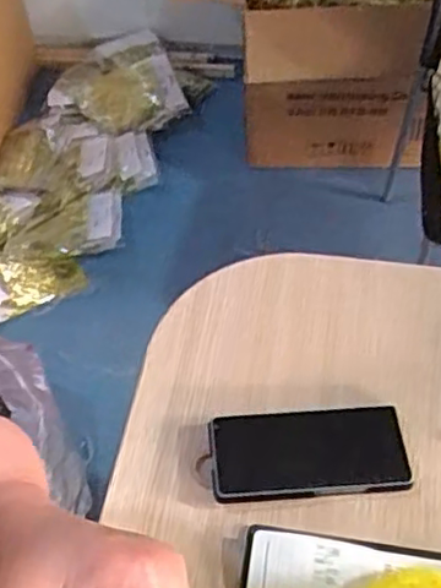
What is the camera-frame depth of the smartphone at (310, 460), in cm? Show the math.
Edge pixels: (212, 460), (405, 447)
Physical size parallel to the image plane: about 16.2 cm
Size in pixels = sqrt((405 - 212)^2 + (460 - 447)^2) = 193 px
Focal length: about 770 px
Distance = focal length * physical size / size in pixels = 770 * 16.2 / 193 = 64.6 cm
